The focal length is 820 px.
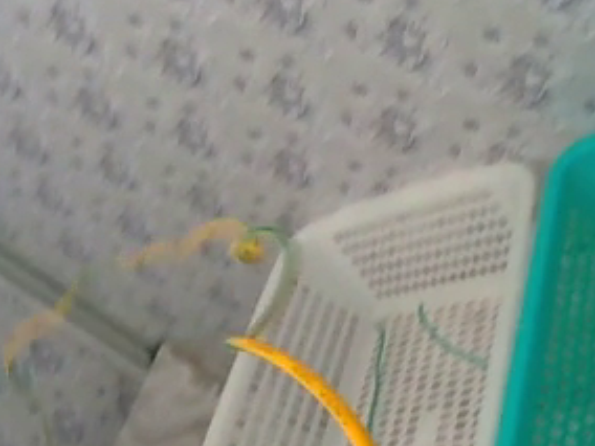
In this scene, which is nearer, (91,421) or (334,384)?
(334,384)

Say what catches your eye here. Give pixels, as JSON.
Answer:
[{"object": "yellow cable", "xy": [355, 419]}]

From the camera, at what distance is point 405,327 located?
721mm

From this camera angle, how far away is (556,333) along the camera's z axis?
0.50 meters

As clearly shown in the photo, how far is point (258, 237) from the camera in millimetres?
802

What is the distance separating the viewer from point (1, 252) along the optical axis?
0.98 metres

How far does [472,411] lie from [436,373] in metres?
0.06

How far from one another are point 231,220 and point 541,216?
345 millimetres

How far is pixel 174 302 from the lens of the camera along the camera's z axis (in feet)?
3.18

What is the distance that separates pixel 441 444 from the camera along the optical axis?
610mm

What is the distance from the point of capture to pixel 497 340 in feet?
1.64

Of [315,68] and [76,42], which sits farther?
[76,42]

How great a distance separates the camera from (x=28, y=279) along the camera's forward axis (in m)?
0.99

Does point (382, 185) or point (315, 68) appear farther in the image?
point (382, 185)

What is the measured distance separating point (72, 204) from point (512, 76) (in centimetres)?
49.7

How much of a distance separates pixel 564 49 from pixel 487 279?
0.742 feet

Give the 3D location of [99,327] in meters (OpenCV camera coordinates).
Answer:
(-0.239, 0.129, 1.043)

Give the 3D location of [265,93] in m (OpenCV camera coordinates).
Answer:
(-0.024, -0.100, 0.640)
